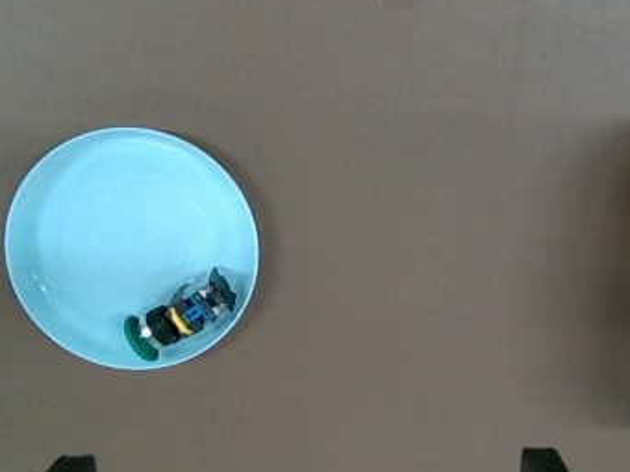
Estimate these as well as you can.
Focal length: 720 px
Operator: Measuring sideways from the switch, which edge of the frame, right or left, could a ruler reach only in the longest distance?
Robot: right
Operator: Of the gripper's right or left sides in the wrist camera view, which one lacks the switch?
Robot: right
